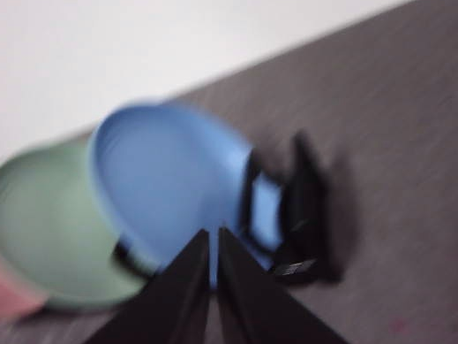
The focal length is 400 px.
I need to move sideways to line up with the blue plate at pixel (168, 164), and the move is 4.2 cm to the left.
Ignoring sideways offset, the blue plate at pixel (168, 164) is ahead of the fingertips along the gripper's pointing direction by 24.0 cm.
The green plate at pixel (44, 231) is located 34.5 cm from the end effector's fingertips.
